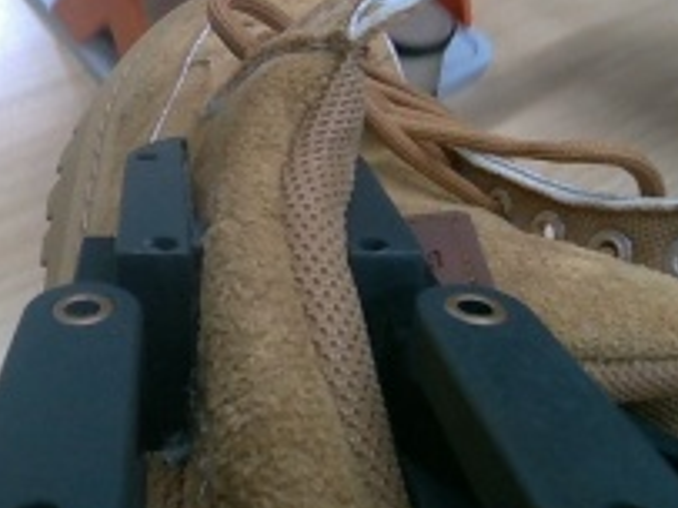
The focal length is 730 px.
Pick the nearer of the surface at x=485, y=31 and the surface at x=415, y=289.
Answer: The surface at x=415, y=289, it seems.
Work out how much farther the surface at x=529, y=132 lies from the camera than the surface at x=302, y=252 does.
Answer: About 39 cm further away.
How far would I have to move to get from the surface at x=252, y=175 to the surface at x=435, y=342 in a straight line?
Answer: I'd say 3 cm.
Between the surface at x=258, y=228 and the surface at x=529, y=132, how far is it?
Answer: Just about 42 cm.
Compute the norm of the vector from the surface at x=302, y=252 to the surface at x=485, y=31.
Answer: Straight line: 48 cm.
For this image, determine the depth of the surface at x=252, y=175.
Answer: Close to 9 cm.
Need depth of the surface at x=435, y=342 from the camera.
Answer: 7 cm.
